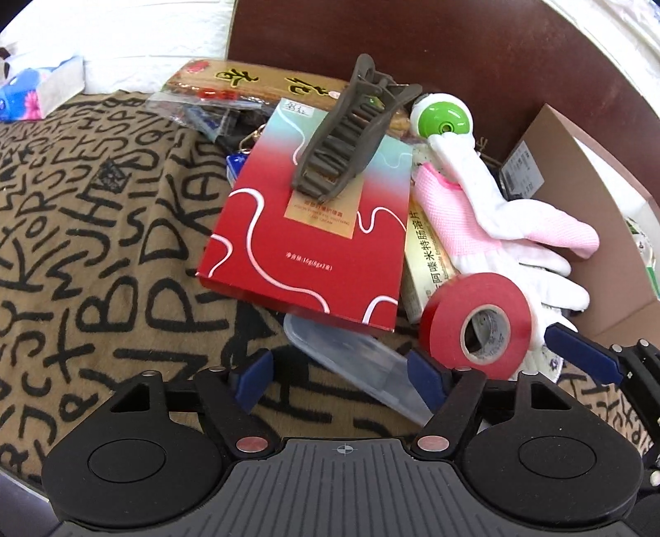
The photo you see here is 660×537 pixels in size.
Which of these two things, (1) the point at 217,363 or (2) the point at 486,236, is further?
(2) the point at 486,236

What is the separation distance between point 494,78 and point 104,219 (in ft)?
1.326

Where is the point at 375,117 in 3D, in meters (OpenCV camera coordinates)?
(0.018, -0.091, 0.153)

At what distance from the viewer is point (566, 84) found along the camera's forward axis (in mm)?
240

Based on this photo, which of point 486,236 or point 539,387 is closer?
point 539,387

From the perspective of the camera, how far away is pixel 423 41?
0.245 meters

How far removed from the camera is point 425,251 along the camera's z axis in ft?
0.664

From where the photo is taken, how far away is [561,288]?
0.187m

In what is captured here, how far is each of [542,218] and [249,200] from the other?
192mm

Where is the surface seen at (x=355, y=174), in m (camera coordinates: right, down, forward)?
(0.007, -0.063, 0.172)

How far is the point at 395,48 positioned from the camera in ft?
0.842

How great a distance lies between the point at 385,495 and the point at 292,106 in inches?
8.45

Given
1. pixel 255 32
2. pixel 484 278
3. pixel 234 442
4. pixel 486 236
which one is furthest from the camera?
pixel 255 32

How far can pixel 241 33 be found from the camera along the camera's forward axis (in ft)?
0.799

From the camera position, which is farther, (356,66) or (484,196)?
(484,196)

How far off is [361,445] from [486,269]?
0.542 feet

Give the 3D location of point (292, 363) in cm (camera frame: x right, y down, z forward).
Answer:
(-2.8, 4.4, 16.3)

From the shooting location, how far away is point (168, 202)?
18.4 centimetres

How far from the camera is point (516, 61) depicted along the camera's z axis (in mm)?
239

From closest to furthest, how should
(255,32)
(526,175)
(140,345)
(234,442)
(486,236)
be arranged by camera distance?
(234,442), (140,345), (486,236), (255,32), (526,175)

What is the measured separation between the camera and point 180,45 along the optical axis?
0.827 feet

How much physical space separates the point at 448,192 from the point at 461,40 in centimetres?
20.9

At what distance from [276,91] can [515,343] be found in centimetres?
25.3
